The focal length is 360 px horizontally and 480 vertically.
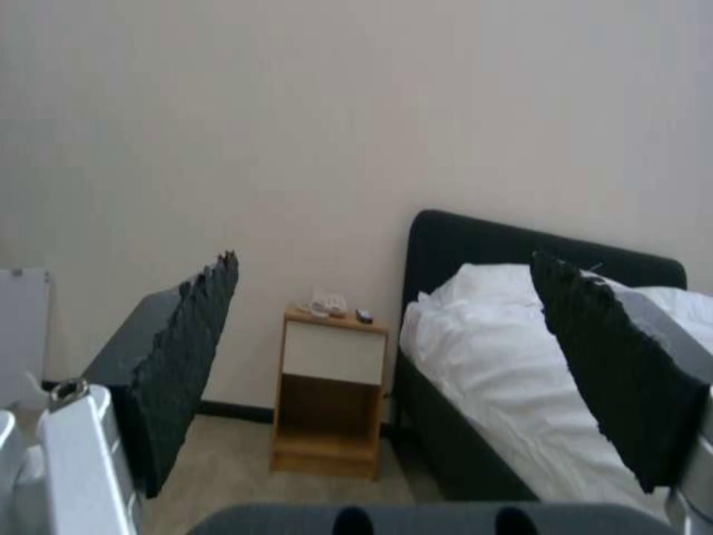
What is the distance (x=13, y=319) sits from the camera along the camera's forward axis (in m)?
1.400

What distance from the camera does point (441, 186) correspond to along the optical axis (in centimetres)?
175.2

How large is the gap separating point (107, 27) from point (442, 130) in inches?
59.42

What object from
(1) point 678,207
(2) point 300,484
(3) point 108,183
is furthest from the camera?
(1) point 678,207

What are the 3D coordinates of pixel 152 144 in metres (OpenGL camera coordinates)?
(-0.901, 0.412, -1.587)

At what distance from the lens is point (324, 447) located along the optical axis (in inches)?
54.75

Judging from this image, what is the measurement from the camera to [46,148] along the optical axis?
1538 millimetres

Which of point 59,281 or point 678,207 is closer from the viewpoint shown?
point 59,281

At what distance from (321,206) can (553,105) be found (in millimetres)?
1197

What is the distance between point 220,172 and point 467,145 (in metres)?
1.159

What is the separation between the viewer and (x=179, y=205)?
1.611 m

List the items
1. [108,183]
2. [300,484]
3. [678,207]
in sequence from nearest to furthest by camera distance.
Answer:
[300,484] < [108,183] < [678,207]

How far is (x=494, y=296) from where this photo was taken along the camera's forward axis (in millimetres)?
1303

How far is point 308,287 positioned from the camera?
66.48 inches

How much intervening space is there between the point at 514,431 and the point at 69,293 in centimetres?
180.6

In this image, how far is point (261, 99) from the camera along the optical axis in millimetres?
1628

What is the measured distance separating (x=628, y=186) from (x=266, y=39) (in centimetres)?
187.8

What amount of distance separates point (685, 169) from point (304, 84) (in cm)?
197.7

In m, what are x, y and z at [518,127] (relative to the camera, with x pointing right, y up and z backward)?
(0.791, 0.521, -1.767)

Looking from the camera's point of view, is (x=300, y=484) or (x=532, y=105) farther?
(x=532, y=105)

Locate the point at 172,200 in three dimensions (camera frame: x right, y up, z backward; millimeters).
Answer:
(-822, 228, -1608)

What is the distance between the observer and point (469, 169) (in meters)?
1.763

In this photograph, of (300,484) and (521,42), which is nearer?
(300,484)
